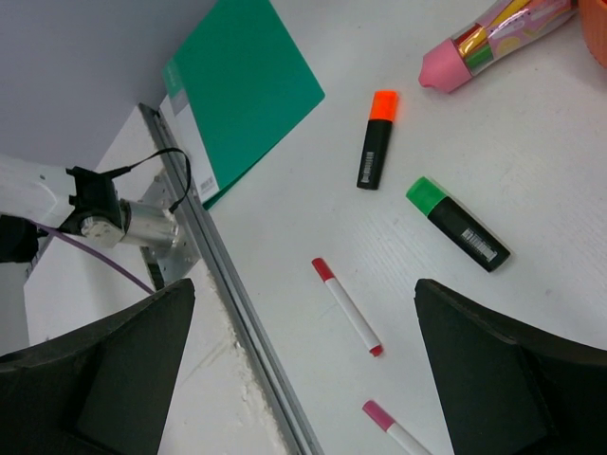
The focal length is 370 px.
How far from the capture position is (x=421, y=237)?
356 mm

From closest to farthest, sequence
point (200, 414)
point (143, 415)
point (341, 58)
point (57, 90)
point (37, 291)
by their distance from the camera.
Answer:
point (143, 415), point (341, 58), point (200, 414), point (57, 90), point (37, 291)

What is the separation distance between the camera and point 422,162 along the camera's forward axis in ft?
1.207

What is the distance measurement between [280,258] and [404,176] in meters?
0.178

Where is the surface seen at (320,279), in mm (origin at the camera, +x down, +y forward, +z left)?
(55, 418, -13)

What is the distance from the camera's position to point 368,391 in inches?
14.29

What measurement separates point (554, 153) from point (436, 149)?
98 millimetres

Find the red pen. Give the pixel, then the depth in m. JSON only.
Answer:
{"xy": [348, 305], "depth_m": 0.386}

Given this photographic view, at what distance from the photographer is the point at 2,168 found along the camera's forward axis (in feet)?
1.294

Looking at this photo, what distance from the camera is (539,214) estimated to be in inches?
11.82

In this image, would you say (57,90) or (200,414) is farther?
(57,90)

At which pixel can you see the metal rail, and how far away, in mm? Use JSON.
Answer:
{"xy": [238, 285], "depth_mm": 495}

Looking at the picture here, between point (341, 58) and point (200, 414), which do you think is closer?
point (341, 58)

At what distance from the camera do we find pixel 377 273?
1.238 ft

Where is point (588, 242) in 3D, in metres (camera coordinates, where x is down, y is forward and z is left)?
(0.009, 0.278, -0.211)

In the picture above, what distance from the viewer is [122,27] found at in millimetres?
614

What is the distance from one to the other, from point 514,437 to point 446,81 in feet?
1.071

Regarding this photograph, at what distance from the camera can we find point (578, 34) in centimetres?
30.4

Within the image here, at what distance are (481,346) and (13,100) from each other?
795mm
